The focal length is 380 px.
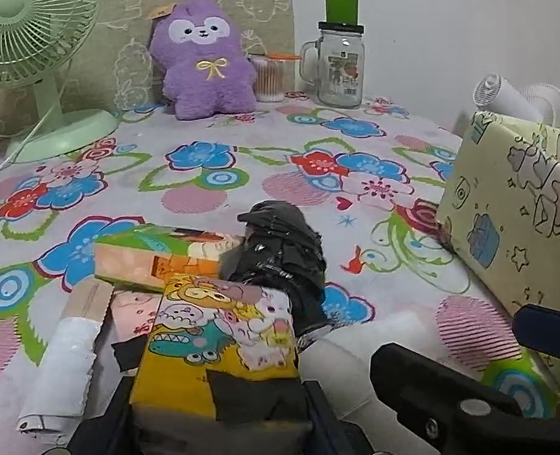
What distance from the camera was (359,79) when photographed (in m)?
0.568

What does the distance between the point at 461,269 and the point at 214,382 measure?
0.678 feet

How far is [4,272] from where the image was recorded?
0.216 m

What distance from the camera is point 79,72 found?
1.752 feet

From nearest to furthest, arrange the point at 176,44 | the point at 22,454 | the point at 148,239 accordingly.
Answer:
the point at 22,454 → the point at 148,239 → the point at 176,44

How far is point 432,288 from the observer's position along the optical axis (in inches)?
8.73

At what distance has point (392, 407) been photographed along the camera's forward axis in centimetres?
10.0

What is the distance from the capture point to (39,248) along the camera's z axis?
0.242 metres

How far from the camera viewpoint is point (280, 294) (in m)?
0.150

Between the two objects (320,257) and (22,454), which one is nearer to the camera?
(22,454)

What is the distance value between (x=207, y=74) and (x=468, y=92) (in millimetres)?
686

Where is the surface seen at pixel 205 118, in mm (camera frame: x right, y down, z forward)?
(-101, -157, 516)

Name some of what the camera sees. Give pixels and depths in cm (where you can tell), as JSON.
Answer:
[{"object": "yellow cartoon-printed soft pack", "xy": [218, 345], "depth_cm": 11.1}, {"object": "glass jar", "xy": [338, 58]}, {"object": "orange-green pack", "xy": [152, 260], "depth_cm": 18.1}, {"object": "floral tablecloth", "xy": [213, 169], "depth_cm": 35.9}, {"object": "white roll", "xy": [66, 371], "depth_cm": 13.4}, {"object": "green fan", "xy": [12, 4], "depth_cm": 27.3}]

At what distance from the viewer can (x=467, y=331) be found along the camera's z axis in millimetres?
192

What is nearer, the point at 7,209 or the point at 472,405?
the point at 472,405

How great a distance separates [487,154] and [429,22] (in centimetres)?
68.6

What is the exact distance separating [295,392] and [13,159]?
497 millimetres

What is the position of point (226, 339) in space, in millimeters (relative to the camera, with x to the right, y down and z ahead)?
(-17, 36, 116)
